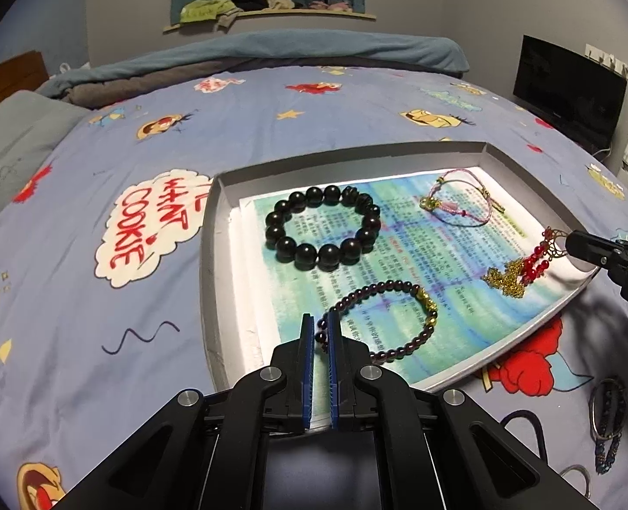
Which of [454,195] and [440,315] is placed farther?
[454,195]

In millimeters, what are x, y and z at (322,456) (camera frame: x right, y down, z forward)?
(3, 94, 99)

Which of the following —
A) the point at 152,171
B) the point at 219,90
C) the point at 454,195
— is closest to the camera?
the point at 454,195

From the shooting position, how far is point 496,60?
1.12 m

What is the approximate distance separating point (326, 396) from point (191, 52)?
1044mm

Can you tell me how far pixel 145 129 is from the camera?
394mm

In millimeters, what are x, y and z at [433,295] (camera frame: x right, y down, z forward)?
(76, 26, 157)

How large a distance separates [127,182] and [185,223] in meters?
0.14

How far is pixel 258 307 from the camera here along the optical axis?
0.15 m

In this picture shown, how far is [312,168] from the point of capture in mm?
220

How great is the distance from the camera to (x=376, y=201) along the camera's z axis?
221 mm

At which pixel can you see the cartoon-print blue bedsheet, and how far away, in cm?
(106,273), 16.7 cm

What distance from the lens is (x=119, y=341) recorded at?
13.1 cm

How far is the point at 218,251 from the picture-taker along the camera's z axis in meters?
0.17

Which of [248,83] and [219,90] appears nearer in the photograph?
[219,90]

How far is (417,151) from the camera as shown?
0.23 m

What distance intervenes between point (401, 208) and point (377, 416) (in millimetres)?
183

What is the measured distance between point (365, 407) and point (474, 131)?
0.48 meters

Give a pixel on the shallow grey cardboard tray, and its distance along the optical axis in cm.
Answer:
(218, 247), 17.0 cm
